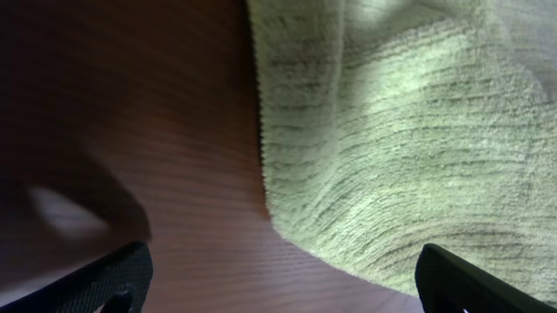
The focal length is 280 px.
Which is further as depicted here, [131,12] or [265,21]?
[265,21]

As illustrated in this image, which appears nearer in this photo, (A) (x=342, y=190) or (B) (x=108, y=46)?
(B) (x=108, y=46)

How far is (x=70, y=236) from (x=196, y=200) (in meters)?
0.04

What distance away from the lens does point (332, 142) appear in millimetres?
134

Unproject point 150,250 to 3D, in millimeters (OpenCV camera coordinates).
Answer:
(-49, 36, 107)

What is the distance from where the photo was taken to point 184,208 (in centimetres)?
11.0

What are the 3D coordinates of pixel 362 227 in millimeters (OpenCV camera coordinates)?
(45, 39, 156)

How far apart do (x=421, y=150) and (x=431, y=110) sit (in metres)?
0.02

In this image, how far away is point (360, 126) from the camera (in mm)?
141

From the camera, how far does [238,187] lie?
0.12m

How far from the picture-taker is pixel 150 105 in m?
0.09

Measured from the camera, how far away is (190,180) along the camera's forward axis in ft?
0.35

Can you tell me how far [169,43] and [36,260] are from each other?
0.249 feet

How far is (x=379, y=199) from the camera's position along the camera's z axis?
157 mm

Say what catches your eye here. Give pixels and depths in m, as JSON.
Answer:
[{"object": "cloth", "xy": [409, 130], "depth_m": 0.152}]

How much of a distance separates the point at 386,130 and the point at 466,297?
0.09m

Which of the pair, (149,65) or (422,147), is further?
(422,147)

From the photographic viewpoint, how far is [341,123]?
0.14m
